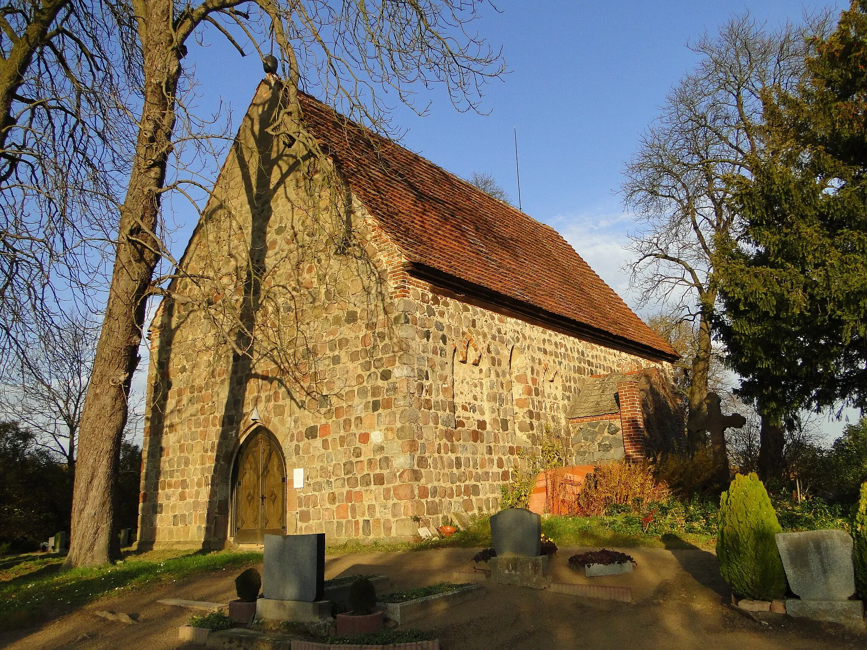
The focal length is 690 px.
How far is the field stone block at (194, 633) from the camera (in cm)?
705.9
